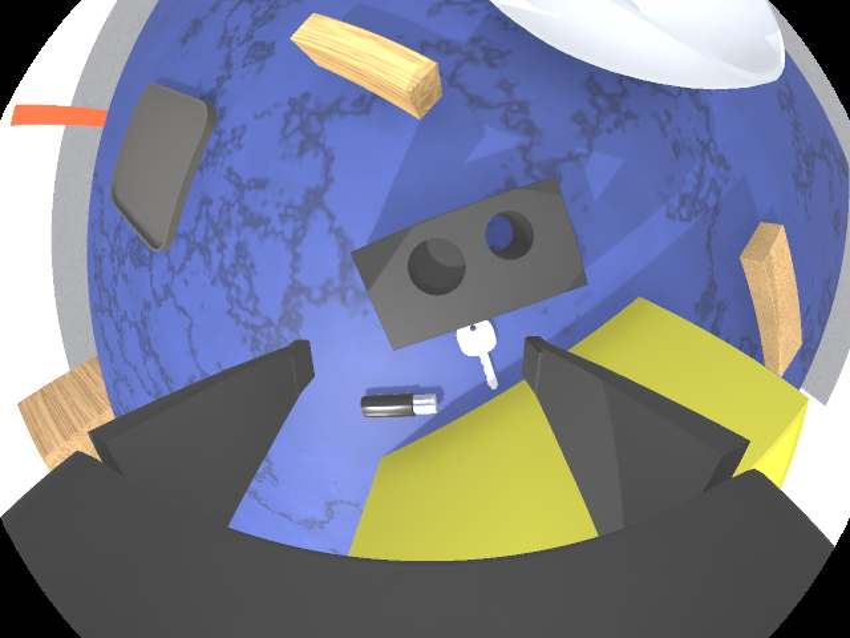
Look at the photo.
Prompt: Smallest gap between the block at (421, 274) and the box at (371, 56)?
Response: 0.061 m

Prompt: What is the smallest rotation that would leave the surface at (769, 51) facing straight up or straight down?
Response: 86°

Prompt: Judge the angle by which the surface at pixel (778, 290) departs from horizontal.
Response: 1°

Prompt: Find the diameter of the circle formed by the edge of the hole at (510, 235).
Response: 0.021 m

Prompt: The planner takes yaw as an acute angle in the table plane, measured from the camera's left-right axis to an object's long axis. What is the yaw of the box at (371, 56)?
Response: 38°

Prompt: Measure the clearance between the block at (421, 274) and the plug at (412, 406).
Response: 0.051 m

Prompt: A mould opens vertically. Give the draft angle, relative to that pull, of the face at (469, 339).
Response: 90°

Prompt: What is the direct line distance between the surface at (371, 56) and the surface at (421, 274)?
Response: 0.115 m

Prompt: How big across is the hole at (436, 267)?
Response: 0.024 m

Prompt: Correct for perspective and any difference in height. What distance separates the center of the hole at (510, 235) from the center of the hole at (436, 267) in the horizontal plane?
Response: 0.033 m

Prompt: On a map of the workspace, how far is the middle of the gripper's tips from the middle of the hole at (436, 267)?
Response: 0.040 m

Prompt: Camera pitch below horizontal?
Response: 71°

